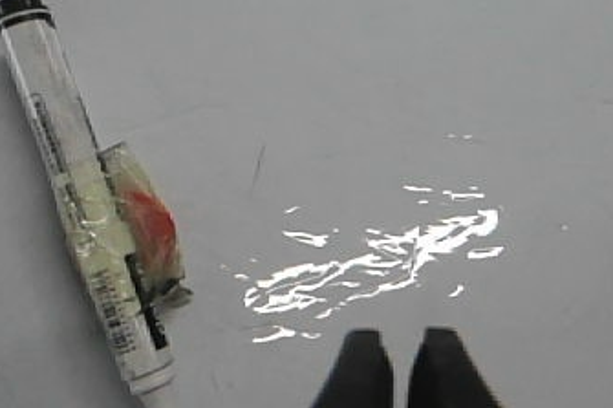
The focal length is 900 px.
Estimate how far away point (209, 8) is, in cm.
29.1
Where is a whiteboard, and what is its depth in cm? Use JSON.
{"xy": [432, 42], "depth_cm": 30.8}
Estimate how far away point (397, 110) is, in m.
0.302
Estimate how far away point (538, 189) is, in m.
0.311
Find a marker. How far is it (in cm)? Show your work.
Location: (99, 240)
Edge pixels: (66, 238), (121, 218)
Span in the image = √((121 − 66)² + (238 − 218)²) = 59 px
Real span ≈ 1.6 cm
Depth = focal length × real span / span in the image = 900 × 1.6 / 59 = 24.4 cm
